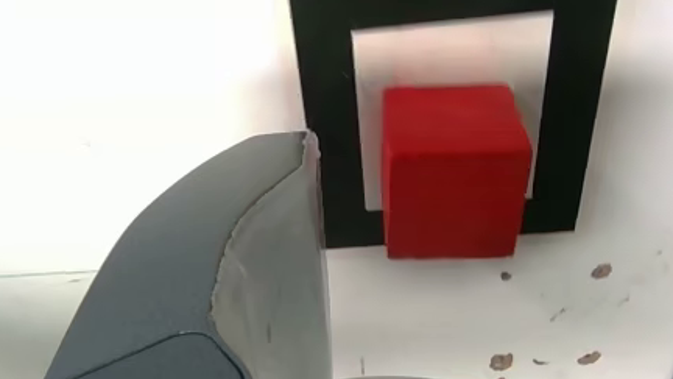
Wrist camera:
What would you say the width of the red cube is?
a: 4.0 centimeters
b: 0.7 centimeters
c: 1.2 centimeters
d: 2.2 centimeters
a
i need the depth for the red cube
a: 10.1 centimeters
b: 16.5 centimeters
b
